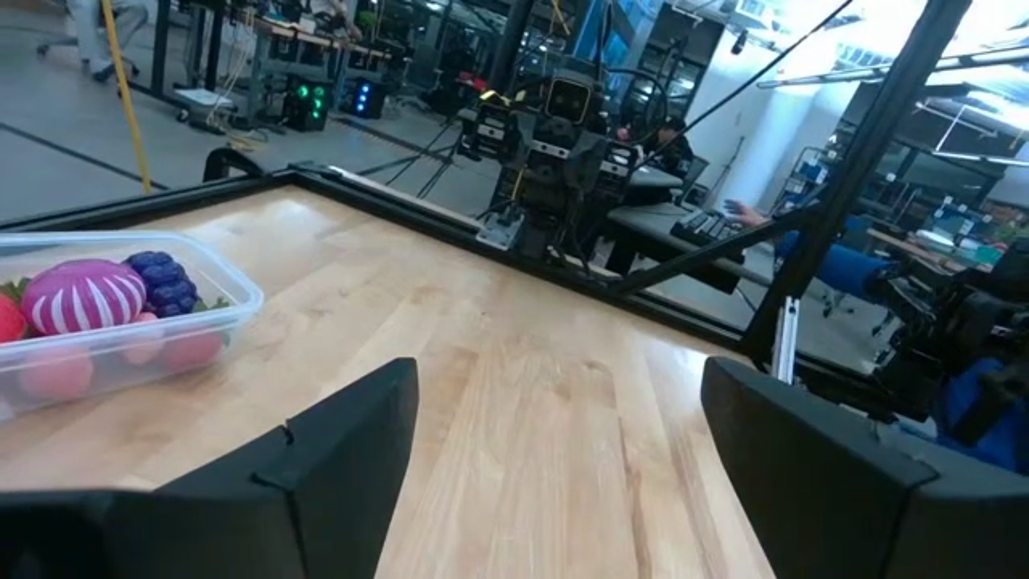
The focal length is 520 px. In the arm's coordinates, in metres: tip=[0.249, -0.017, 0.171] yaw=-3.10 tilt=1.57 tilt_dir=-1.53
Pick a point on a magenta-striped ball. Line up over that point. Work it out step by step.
Magenta-striped ball: pixel (84, 296)
Spot straight below the gripper: below the picture
Gap right in the picture ~ -0.222 m
Gap up in the picture ~ 0.171 m
Picture right, in the arm's axes = (cos(yaw), sin(yaw)) = (cos(-3.10), sin(-3.10)) = (-0.999, -0.042)
Picture up, in the arm's axes = (-sin(yaw), cos(yaw)) = (0.042, -0.999)
Move = gap right * picture right + gap up * picture up = -0.222 * (-0.999, -0.042) + 0.171 * (0.042, -0.999) = (0.229, -0.162) m
Goal = tip + move = (0.249, -0.017) + (0.229, -0.162) = (0.478, -0.179) m
Length of the move = sqrt(0.229**2 + (-0.162)**2) = 0.281 m
Lined up before the move (within 0.02 m)? 0.281 >= 0.02, so no
